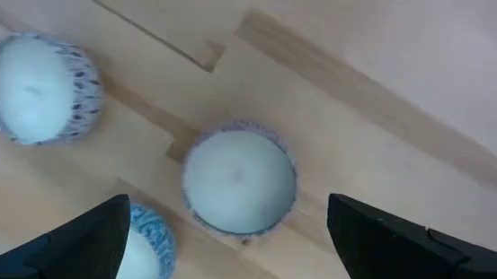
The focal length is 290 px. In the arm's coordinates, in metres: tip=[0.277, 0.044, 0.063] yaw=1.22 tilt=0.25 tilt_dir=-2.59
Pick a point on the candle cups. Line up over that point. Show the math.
Candle cups: at (238, 178)
Spot straight below the gripper: (244, 179)
Offset right in the picture ≈ -0.004 m
Offset up in the picture ≈ 0.001 m
Picture right, in the arm's axes = (cos(yaw), sin(yaw)) = (cos(1.22), sin(1.22)) = (0.344, 0.939)
Picture up, in the arm's axes = (-sin(yaw), cos(yaw)) = (-0.939, 0.344)
Move = offset right × picture right + offset up × picture up = -0.004 × (0.344, 0.939) + 0.001 × (-0.939, 0.344) = (-0.002, -0.003) m
New position = tip + move = (0.277, 0.044) + (-0.002, -0.003) = (0.275, 0.041) m
Length of the move = √((-0.002)² + (-0.003)²) = 0.004 m
Already lined up (within 0.02 m)? 0.004 < 0.02, so yes
